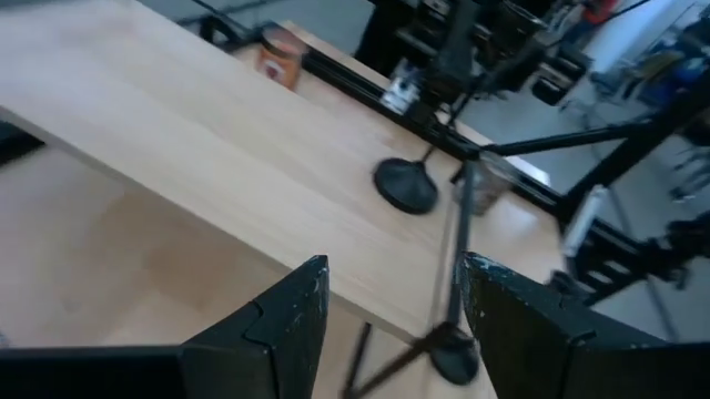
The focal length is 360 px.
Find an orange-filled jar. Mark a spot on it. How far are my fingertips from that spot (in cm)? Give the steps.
Where the fingertips would meet: at (391, 266), depth ≈ 11.0 cm
Orange-filled jar: at (284, 49), depth ≈ 56.6 cm
Forward = object depth - fingertip depth = 56.6 - 11.0 = 45.6 cm
Right of the fingertips ≈ -12.6 cm
Down from the fingertips ≈ -26.3 cm
Total distance = √(forward² + right² + down²) = √(45.6² + (-12.6)² + (-26.3)²) = 54.1 cm
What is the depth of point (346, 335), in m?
0.38
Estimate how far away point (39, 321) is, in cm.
27.7
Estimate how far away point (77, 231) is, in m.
0.34
